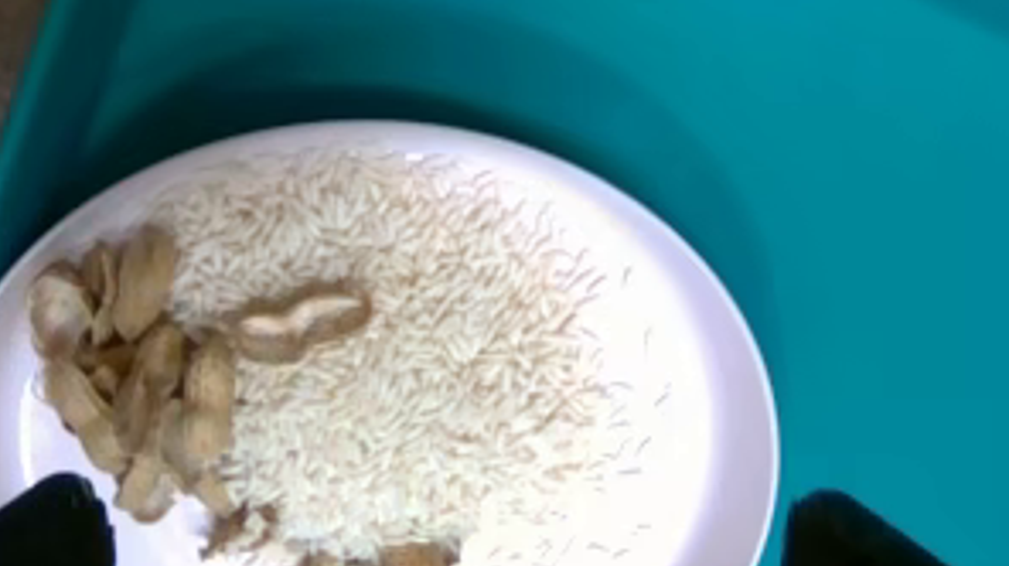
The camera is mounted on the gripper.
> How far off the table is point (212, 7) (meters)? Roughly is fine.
0.00
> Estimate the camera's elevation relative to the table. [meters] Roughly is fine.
0.22
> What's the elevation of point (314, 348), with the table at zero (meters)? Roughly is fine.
0.02
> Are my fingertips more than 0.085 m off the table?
yep
